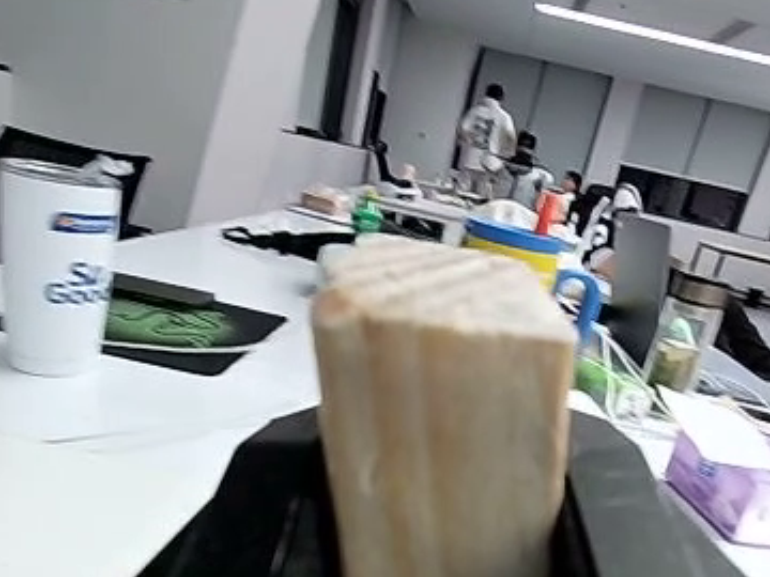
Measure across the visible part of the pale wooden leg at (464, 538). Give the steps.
Physical size ≈ 2.2 cm
Opposite edges: (339, 538), (548, 538)
Size in pixels = 548 − 339 = 209 px
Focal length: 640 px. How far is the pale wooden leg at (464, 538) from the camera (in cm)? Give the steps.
Depth = focal length × physical size / size in pixels = 640 × 2.2 / 209 = 6.7 cm
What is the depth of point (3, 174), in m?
0.503
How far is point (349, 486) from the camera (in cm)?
6.5
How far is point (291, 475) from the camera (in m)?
0.066
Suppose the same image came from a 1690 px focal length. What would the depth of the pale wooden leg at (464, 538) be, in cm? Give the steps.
Depth = focal length × physical size / size in pixels = 1690 × 2.2 / 209 = 17.8 cm
